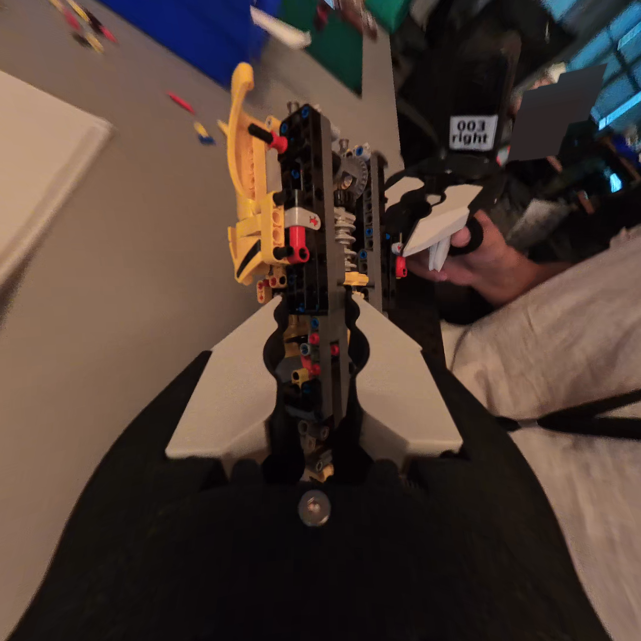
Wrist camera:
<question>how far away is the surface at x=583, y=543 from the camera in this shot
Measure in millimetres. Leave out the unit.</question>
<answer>215</answer>
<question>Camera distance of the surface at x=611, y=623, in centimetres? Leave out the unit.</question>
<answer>18.8</answer>
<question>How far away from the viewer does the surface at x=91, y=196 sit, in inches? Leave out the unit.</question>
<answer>8.0</answer>
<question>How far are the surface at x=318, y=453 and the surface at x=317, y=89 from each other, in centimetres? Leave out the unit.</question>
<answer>58.5</answer>
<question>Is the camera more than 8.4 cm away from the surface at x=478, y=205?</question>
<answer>yes</answer>
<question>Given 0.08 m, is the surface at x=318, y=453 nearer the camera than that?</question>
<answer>no</answer>
